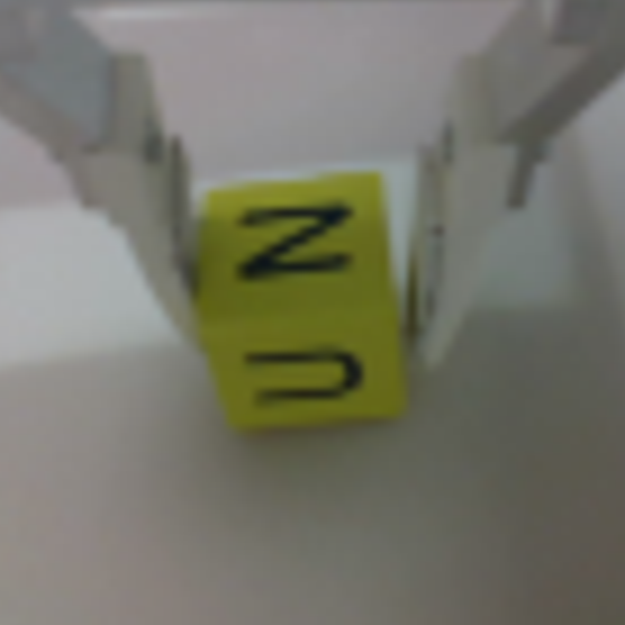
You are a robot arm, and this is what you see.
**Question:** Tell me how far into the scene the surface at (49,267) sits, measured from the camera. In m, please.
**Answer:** 0.219m from the camera.

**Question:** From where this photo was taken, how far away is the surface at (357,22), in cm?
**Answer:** I'd say 26.2cm.

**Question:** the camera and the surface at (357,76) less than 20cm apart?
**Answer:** no

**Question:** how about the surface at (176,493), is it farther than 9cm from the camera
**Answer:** yes

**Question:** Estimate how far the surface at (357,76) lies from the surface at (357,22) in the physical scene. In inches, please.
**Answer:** Looks like 0.9in.

